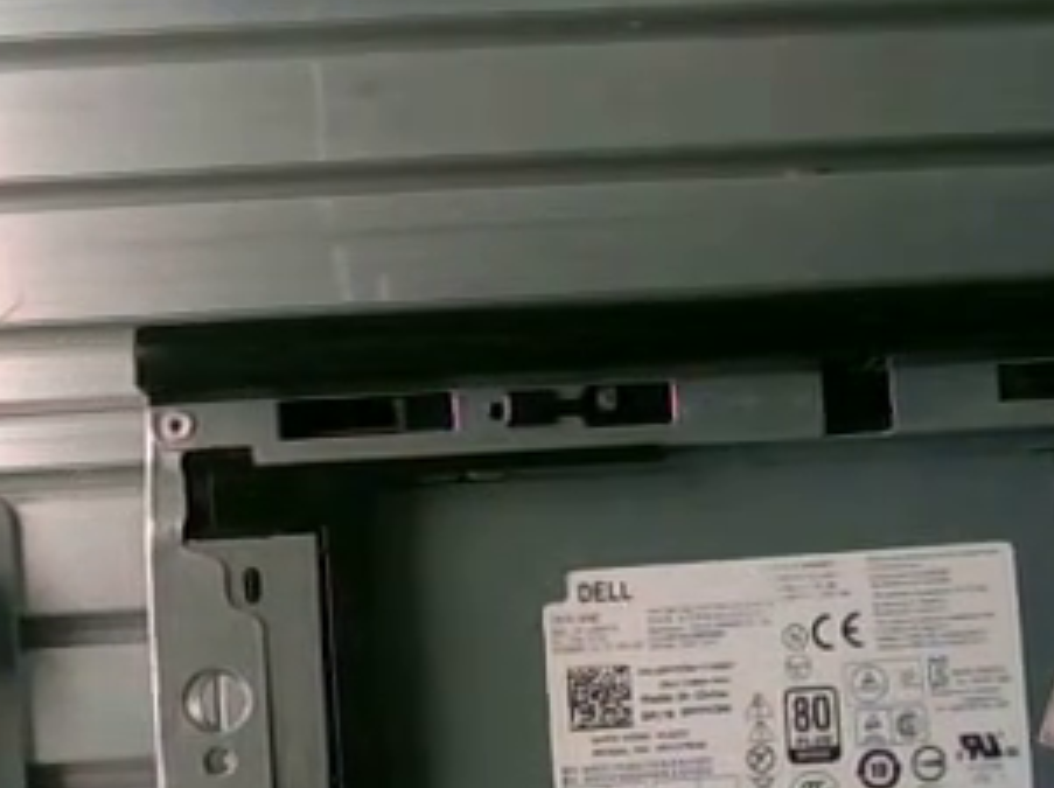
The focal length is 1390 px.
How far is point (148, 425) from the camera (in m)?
0.21
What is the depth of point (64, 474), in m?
0.38
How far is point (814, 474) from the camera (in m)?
0.22
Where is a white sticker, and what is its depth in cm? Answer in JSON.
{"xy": [807, 684], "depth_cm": 22.1}
